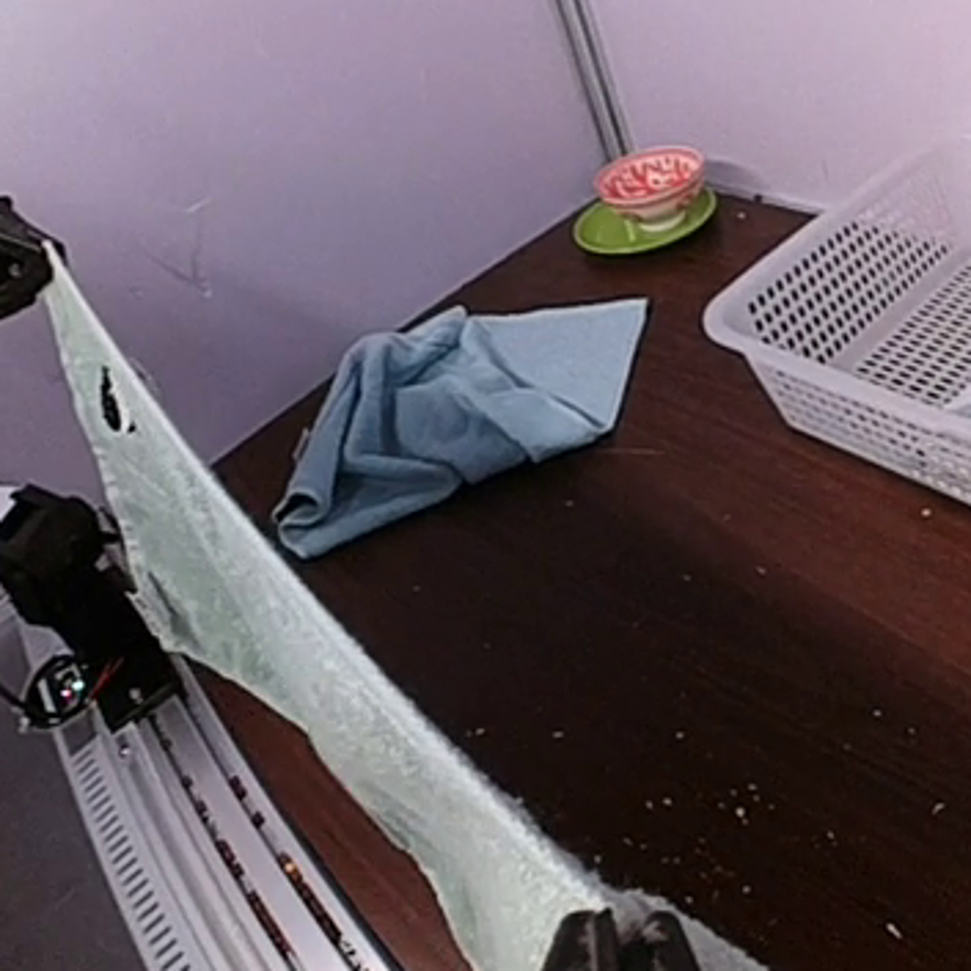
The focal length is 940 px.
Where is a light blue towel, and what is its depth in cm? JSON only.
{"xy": [444, 402], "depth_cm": 73.3}
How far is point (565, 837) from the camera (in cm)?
47.0
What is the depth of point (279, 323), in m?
0.92
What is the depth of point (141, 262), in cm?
79.3
